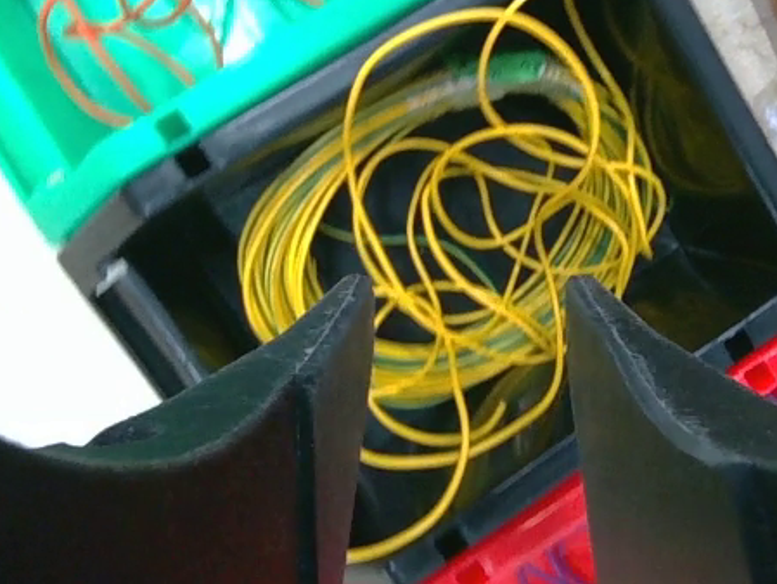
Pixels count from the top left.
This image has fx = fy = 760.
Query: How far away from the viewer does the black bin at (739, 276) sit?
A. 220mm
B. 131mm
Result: A
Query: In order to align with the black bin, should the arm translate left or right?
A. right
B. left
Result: A
